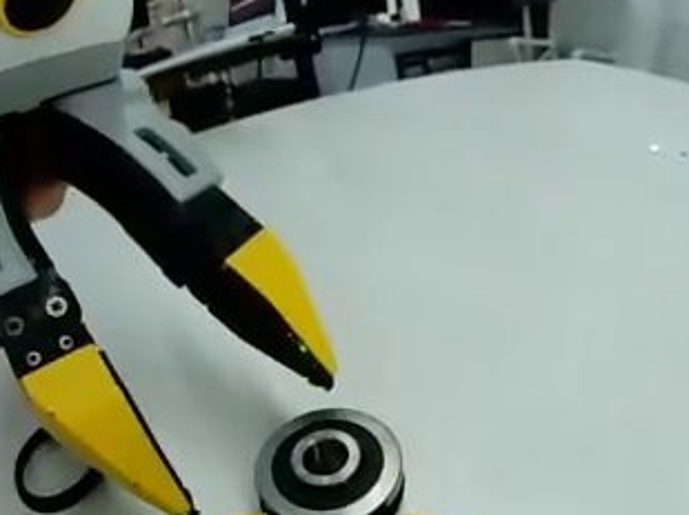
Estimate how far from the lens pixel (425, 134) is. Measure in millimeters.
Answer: 451 mm
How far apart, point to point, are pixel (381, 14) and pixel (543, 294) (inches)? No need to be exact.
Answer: 102 in
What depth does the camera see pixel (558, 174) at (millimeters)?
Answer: 332 mm
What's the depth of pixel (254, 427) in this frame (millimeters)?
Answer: 158 mm
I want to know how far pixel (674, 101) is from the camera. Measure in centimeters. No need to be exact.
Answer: 57 cm
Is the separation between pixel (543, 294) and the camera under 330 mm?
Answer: yes
